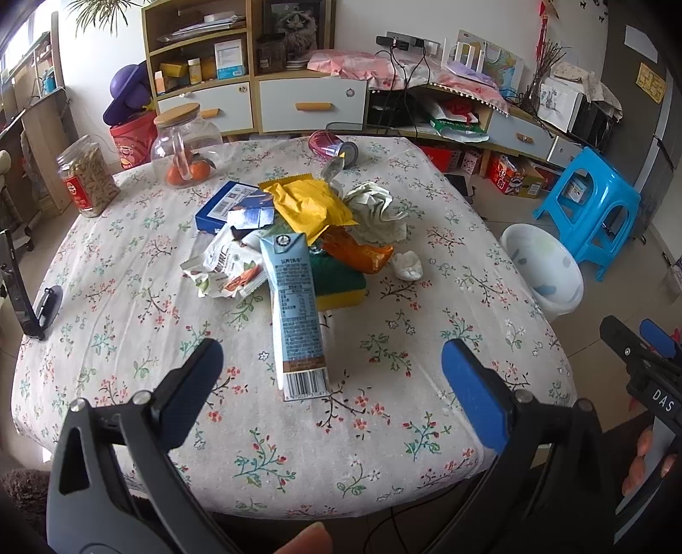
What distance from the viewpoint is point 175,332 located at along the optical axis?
220mm

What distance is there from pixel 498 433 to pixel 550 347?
262 mm

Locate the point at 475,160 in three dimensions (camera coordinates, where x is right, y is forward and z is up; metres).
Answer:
(0.696, 1.048, 0.516)

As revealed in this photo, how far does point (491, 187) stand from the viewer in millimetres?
1055

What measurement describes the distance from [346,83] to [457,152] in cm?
63.8

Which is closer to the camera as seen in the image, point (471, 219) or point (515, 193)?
point (471, 219)

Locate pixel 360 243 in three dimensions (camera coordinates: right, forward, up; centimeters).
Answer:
(3.5, 31.3, 3.0)

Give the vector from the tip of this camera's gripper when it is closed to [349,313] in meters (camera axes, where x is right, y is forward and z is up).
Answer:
(0.018, 0.121, -0.009)

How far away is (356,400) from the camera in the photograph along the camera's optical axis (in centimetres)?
19.4

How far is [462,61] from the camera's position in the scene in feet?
2.578

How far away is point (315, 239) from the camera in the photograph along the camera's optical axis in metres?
0.223

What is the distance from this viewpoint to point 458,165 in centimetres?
111.9

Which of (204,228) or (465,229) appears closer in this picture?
(204,228)

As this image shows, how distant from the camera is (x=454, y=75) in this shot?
75.7cm

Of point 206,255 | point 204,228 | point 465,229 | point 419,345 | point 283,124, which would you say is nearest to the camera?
point 419,345

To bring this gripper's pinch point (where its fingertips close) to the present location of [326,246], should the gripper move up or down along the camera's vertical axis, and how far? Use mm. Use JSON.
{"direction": "up", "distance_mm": 54}

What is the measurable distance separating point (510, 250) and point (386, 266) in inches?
12.22

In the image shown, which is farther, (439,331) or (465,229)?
(465,229)

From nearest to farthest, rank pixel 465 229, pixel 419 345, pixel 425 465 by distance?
pixel 425 465 < pixel 419 345 < pixel 465 229

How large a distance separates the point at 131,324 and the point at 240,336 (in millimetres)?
132

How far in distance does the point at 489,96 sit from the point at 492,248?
910 millimetres

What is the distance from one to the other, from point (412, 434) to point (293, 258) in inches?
6.61

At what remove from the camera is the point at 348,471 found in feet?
0.505

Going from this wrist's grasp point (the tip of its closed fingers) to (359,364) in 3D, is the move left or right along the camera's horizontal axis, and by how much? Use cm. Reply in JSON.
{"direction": "right", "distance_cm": 2.4}

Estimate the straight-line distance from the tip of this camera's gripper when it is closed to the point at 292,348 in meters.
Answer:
0.044

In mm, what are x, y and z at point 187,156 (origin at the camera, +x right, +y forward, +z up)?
(-222, 334, 172)

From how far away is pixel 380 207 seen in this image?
28.4 centimetres
